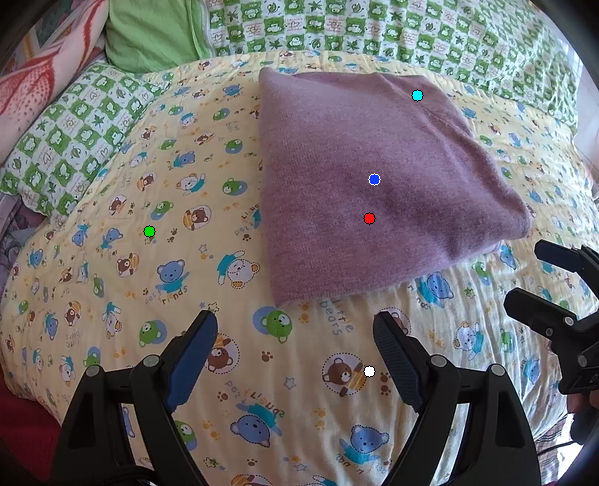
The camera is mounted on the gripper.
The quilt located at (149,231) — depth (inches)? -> 8.9 in
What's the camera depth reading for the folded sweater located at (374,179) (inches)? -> 6.2 in
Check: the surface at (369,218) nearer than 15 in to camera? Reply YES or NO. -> YES
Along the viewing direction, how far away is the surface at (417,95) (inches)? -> 8.5 in
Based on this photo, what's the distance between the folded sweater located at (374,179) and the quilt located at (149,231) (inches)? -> 9.4 in
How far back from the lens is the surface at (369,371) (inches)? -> 5.9 in
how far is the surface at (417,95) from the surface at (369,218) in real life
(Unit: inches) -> 8.4 in
